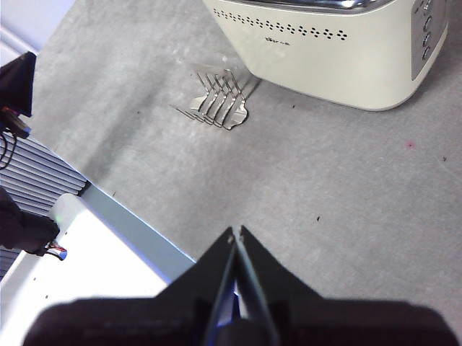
I need to center on the toaster. Shift left or right? Hmm, right.
How far does the hand have to reach forward to get level with the toaster? Around 0.229 meters to go.
In the gripper's camera frame: up or down to point at the toaster? Direction: up.
